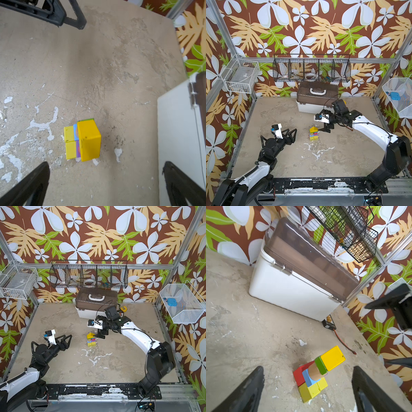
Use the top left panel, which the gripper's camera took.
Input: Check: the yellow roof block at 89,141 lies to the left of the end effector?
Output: yep
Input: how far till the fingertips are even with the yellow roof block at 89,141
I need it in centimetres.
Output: Approximately 6.3 cm.
